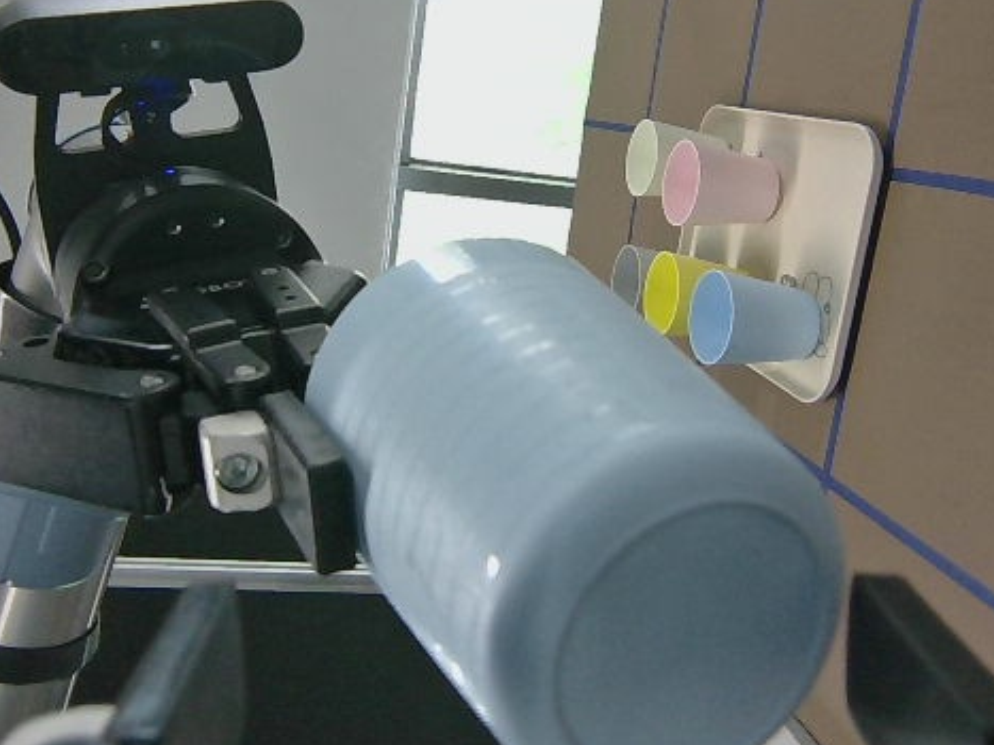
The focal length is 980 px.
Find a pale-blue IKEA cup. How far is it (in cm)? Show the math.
Location: (746, 318)
Opposite edges: (690, 318), (820, 318)
Span in the image = 820 - 690 = 130 px
True span: about 10.1 cm
Depth = focal length * true span / span in the image = 980 * 10.1 / 130 = 76.1 cm
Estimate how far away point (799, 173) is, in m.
0.83
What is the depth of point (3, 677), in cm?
35.0
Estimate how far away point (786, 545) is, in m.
0.14
